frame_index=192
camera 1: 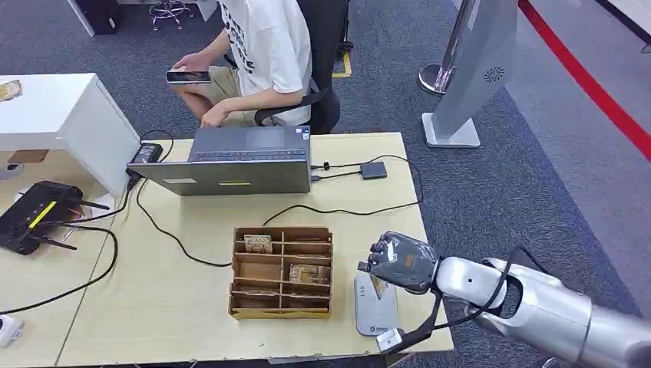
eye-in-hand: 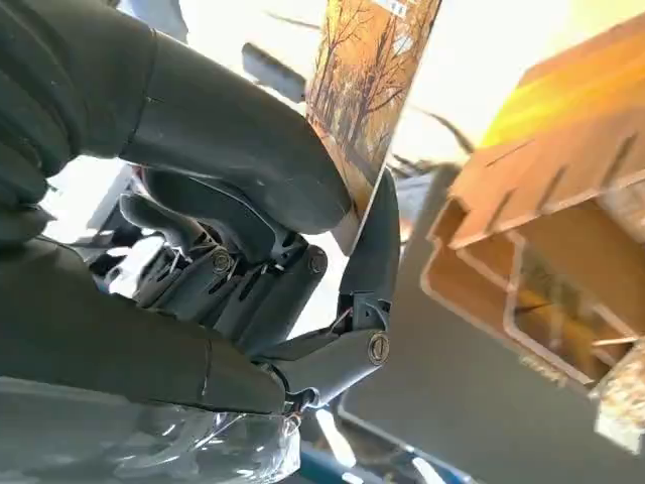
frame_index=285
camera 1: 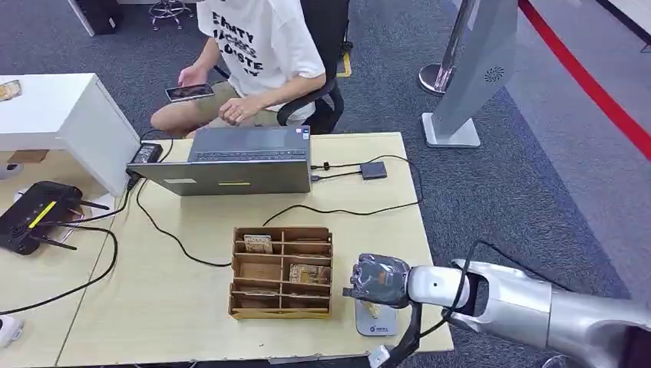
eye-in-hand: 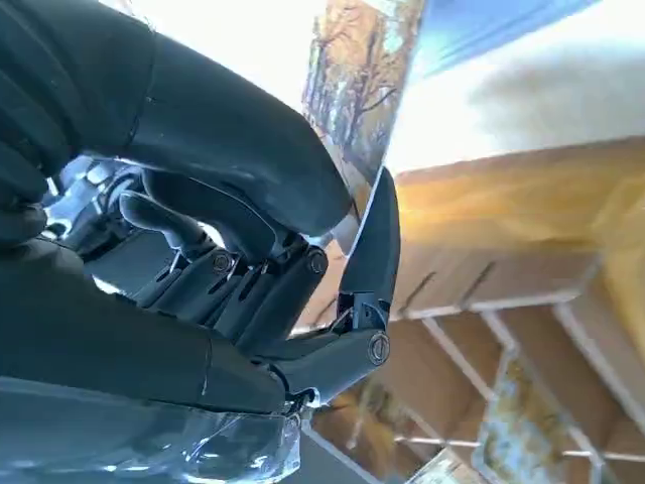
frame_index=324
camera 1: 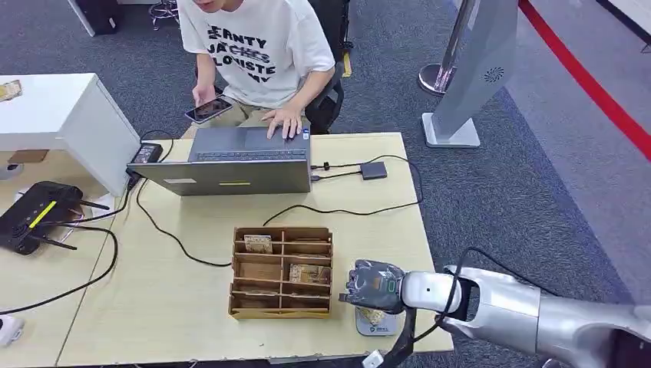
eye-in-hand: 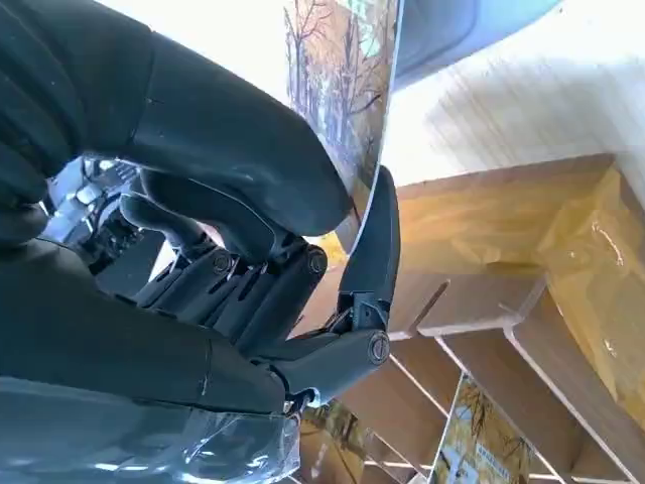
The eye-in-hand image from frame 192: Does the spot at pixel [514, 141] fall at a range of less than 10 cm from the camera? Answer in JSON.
{"value": false}

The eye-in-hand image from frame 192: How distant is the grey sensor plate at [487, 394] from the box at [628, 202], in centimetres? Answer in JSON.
{"value_cm": 25.2}

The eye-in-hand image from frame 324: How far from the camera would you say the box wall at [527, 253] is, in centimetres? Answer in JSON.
{"value_cm": 13.3}

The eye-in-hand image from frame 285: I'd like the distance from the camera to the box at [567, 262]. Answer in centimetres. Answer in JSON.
{"value_cm": 12.8}

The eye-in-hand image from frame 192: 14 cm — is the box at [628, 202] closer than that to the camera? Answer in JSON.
{"value": false}

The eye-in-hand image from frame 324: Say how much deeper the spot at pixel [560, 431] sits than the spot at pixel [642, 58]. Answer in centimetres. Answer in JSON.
{"value_cm": 5.5}

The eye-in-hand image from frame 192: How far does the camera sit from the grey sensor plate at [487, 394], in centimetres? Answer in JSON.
{"value_cm": 38.9}

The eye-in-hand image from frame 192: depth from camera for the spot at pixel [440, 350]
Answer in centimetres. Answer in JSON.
{"value_cm": 38.0}

